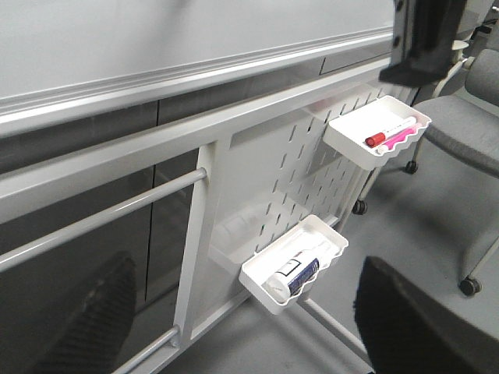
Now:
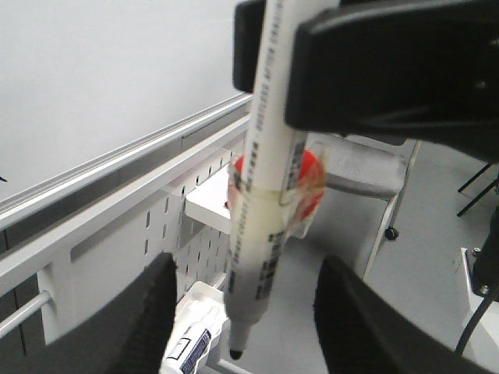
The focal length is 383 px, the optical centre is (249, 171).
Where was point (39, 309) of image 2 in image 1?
[192, 184]
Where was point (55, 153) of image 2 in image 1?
[244, 31]
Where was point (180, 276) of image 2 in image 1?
[299, 204]
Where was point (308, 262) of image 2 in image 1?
[414, 237]
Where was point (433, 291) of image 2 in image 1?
out of view
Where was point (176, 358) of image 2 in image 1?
[285, 274]
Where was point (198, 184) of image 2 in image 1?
[342, 113]
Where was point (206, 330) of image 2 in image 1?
[316, 260]
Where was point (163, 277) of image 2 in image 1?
on the gripper
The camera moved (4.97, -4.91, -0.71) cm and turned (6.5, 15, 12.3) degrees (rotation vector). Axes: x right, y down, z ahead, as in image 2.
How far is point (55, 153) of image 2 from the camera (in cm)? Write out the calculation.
Same point in image 1: (244, 31)
Lens distortion: small
Without the rotation = (244, 31) rotated by (-6.5, -15, -12.3) degrees = (118, 88)
Shift in y = 88 - 153 = -65 px
Pixels from centre = 88 - 171 = -83 px
Depth = (focal length * move down - pixels from centre * move ahead) / shift = (383 * (-4.91) - (-83) * (-0.71)) / (-65) = (-1880.53 - 58.93) / (-65) = -1939.46 / (-65) = 29.8 cm
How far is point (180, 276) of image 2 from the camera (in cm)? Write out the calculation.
Same point in image 1: (299, 204)
Lens distortion: small
Without the rotation = (299, 204) rotated by (-6.5, -15, -12.3) degrees = (210, 247)
Shift in x = 210 - 180 = 30 px
Pixels from centre = 210 - 249 = -39 px
Depth = (focal length * move right - pixels from centre * move ahead) / shift = (383 * 4.97 - (-39) * (-0.71)) / 30 = (1903.51 - 27.69) / 30 = 1875.82 / 30 = 62.5 cm
